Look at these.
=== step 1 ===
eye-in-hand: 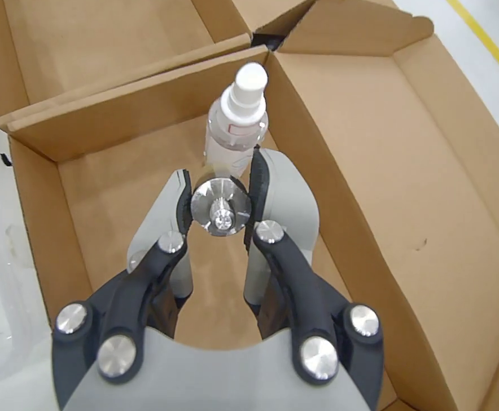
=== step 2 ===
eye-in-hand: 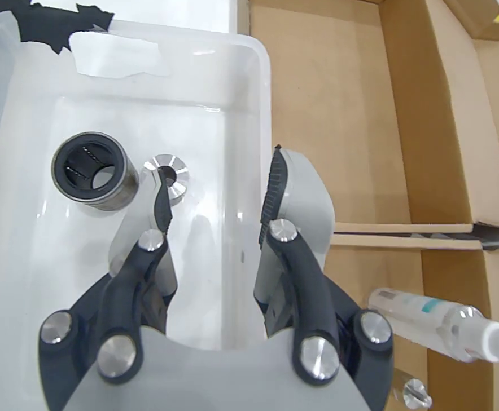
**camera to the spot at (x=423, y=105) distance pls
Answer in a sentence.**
The distance between the lens and the spot at (x=423, y=105) is 302 mm.

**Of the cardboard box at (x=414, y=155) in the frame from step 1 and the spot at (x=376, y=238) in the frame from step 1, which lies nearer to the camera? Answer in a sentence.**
Looking at the cardboard box at (x=414, y=155) in the frame from step 1 and the spot at (x=376, y=238) in the frame from step 1, what sits nearer the lens is the spot at (x=376, y=238) in the frame from step 1.

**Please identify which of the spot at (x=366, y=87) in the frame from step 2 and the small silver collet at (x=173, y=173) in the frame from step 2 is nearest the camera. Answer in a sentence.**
For the spot at (x=366, y=87) in the frame from step 2 versus the small silver collet at (x=173, y=173) in the frame from step 2, closer to the camera is the small silver collet at (x=173, y=173) in the frame from step 2.

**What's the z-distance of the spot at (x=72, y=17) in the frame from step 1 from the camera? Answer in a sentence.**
Along the camera's viewing axis, the spot at (x=72, y=17) in the frame from step 1 is 262 mm out.

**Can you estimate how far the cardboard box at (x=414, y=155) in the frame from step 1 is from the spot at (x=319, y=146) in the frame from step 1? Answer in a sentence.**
A string stretched from the spot at (x=319, y=146) in the frame from step 1 to the cardboard box at (x=414, y=155) in the frame from step 1 would measure 118 mm.

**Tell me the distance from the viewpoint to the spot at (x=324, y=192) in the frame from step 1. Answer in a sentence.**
The distance from the camera to the spot at (x=324, y=192) in the frame from step 1 comes out to 236 mm.

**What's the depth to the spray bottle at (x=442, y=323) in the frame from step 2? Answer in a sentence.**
By my estimate, the spray bottle at (x=442, y=323) in the frame from step 2 is 212 mm from the camera.

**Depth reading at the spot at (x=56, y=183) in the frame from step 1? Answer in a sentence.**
The scene depth at the spot at (x=56, y=183) in the frame from step 1 is 224 mm.

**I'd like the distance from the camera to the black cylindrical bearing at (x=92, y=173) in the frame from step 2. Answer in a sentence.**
From the lens, the black cylindrical bearing at (x=92, y=173) in the frame from step 2 is about 225 mm away.

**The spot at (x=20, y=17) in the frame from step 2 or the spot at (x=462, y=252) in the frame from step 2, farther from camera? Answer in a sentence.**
Of the spot at (x=20, y=17) in the frame from step 2 and the spot at (x=462, y=252) in the frame from step 2, the camera is farther from the spot at (x=462, y=252) in the frame from step 2.

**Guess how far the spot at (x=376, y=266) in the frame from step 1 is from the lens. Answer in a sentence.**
The estimated depth of the spot at (x=376, y=266) in the frame from step 1 from the camera is 213 mm.

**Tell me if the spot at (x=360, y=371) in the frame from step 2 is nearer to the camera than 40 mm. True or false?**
false

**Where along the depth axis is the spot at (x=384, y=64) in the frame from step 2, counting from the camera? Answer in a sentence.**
The distance from the camera to the spot at (x=384, y=64) in the frame from step 2 is 341 mm.

